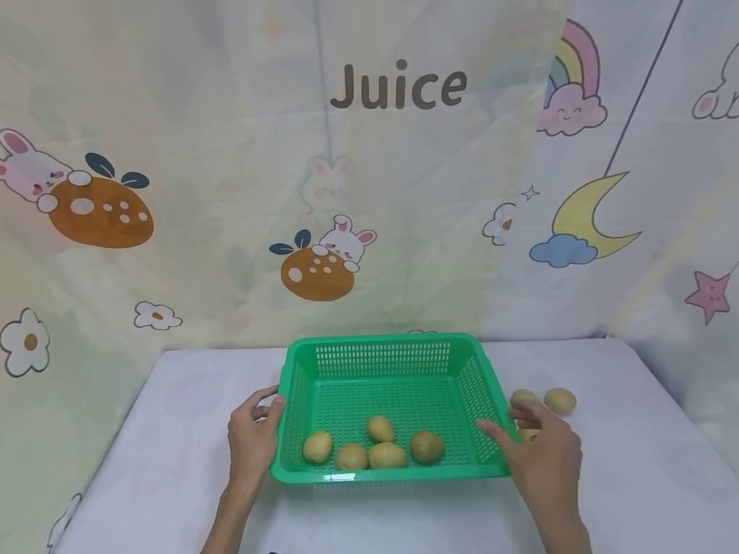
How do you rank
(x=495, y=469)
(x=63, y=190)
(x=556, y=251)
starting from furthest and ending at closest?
(x=556, y=251) → (x=495, y=469) → (x=63, y=190)

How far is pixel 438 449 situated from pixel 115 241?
61.7 centimetres

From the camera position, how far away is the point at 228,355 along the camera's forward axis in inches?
31.00

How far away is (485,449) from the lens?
0.574 meters

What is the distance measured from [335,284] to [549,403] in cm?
44.3

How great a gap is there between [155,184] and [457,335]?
1.850 ft

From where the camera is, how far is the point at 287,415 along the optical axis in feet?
1.774

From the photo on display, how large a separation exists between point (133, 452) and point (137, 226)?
41.4cm

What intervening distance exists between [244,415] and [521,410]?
0.385 m

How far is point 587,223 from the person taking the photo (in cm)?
59.6

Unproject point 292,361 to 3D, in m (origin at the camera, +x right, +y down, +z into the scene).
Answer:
(-0.134, 0.163, 0.620)

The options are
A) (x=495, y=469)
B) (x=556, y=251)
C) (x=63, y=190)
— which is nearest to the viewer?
(x=63, y=190)

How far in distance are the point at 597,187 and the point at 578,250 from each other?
12.6 cm

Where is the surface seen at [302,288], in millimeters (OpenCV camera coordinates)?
(-124, 25, 664)

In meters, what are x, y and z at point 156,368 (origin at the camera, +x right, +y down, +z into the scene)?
(-0.438, 0.209, 0.725)

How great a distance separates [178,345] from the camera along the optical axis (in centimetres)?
76.8

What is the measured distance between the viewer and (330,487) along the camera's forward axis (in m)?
0.534

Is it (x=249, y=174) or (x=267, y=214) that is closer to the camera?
(x=249, y=174)

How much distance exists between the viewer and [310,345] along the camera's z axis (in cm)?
64.5

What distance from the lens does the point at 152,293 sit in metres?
0.631

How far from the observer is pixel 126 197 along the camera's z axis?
502mm

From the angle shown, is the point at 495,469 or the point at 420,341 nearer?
the point at 495,469
